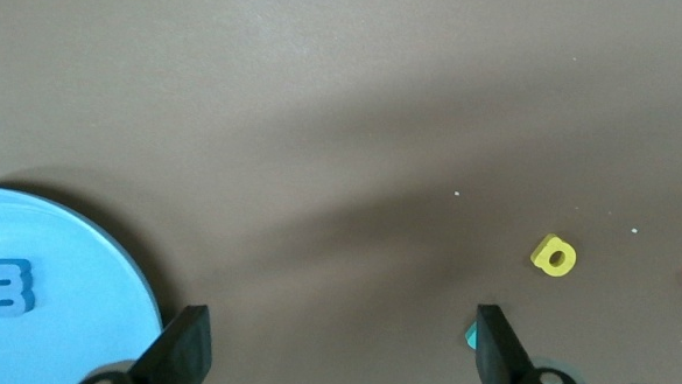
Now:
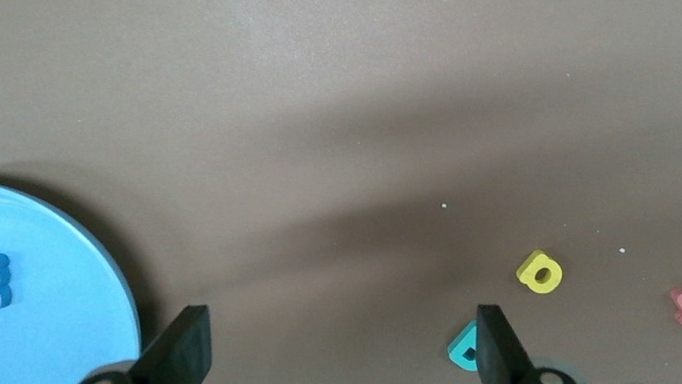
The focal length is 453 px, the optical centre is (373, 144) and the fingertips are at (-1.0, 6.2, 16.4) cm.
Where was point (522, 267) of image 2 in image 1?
[536, 251]
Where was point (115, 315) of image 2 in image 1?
[138, 315]
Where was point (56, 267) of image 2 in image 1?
[78, 270]
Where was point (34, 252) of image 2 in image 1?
[55, 256]
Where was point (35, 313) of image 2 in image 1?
[59, 316]
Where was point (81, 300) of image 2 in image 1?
[103, 302]
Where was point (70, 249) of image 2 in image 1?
[91, 251]
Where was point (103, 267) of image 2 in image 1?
[124, 269]
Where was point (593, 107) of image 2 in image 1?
[601, 90]
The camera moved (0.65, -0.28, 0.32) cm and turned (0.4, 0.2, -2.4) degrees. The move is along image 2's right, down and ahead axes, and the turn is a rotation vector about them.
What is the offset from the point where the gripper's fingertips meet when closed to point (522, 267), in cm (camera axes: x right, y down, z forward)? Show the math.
Same point in image 1: (536, 251)
Lens distortion: small
With the camera's turn undone = (536, 251) rotated by (-0.4, -0.2, 2.4) degrees = (530, 261)
Shift in x = 530 - 522 = 8 px, too small to triangulate
Depth ≈ 29.6 cm
Right of the camera = (x - centre x) · depth / focal length = (522 - 373) · 29.6 / 453 = 9.7 cm
Down from the camera = (y - centre y) · depth / focal length = (267 - 144) · 29.6 / 453 = 8.0 cm
Offset = (right, down, depth) - fingertips = (9.7, 8.0, 29.6) - (-1.0, 6.2, 16.4) = (10.7, 1.8, 13.2) cm
Between the fingers? no
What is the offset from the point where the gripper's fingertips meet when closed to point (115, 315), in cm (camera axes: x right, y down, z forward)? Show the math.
Same point in image 1: (138, 315)
Lens distortion: small
With the camera's turn undone = (138, 315) rotated by (-0.4, -0.2, 2.4) degrees = (128, 309)
Shift in x = 128 - 115 = 13 px
Pixels from centre = 128 - 373 = -245 px
Depth = (focal length · move right - pixels from centre · move ahead) / shift = (453 · 0.65 - (-245) · 0.32) / 13 = (294.45 - (-78.4)) / 13 = 372.85 / 13 = 28.7 cm
Right of the camera ≈ -16.5 cm
Down from the camera ≈ 11.0 cm
Offset = (right, down, depth) - fingertips = (-16.5, 11.0, 28.7) - (-1.0, 6.2, 16.4) = (-15.5, 4.8, 12.3) cm
Between the fingers? no
